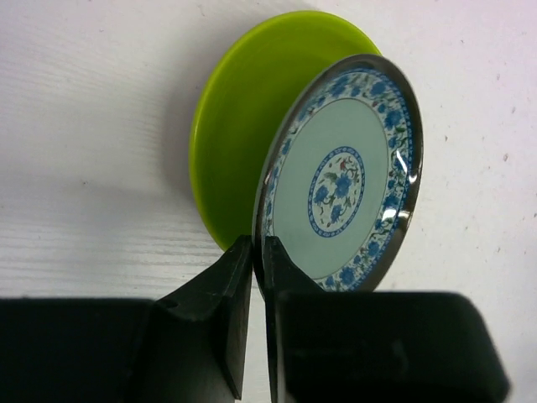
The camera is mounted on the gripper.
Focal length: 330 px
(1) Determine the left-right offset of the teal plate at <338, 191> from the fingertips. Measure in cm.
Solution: 4.6 centimetres to the right
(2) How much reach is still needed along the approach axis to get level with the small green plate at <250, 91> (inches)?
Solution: Approx. 2.9 inches
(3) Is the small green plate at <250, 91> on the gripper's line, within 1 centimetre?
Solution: No
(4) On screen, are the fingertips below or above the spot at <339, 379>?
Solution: Above
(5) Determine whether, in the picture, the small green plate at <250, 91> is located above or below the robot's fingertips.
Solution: Above
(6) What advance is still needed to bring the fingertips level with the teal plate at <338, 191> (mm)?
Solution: Approx. 47 millimetres
